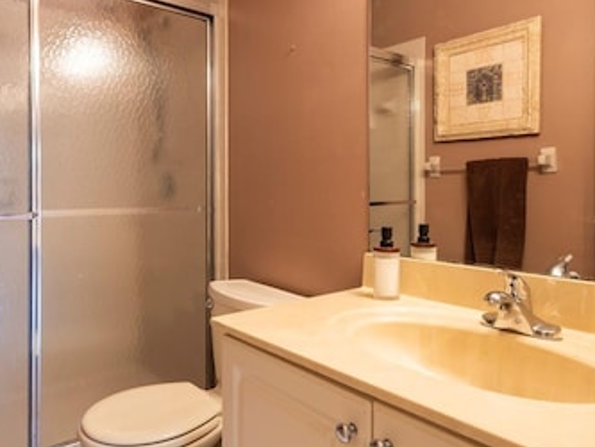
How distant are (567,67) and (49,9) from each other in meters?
1.62

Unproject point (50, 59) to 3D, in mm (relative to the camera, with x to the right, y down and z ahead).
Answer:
(-910, -601, 1519)

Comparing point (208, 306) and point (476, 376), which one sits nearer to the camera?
point (476, 376)

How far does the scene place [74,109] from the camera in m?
1.58

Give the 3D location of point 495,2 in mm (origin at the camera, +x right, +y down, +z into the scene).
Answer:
(469, -536, 1142)

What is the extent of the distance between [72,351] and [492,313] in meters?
1.44

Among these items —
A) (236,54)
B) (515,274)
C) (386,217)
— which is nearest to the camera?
(515,274)

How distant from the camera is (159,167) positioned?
6.02ft

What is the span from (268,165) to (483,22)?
0.84 meters

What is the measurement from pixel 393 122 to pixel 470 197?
0.31 metres

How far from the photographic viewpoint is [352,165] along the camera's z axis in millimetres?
1432

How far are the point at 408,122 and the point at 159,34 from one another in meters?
1.16

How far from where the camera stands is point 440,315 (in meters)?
1.12

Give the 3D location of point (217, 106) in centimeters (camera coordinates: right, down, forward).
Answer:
(-37, -52, 193)

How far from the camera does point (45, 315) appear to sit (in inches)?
60.4

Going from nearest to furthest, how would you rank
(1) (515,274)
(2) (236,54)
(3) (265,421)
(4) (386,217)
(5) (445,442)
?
1. (5) (445,442)
2. (3) (265,421)
3. (1) (515,274)
4. (4) (386,217)
5. (2) (236,54)

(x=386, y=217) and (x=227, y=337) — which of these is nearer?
(x=227, y=337)

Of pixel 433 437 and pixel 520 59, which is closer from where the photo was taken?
pixel 433 437

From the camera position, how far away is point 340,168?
147 centimetres

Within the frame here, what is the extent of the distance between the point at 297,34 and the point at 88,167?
0.92 metres

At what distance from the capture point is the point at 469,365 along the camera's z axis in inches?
40.6

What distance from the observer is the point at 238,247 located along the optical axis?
189 centimetres

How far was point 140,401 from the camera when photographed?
136 centimetres
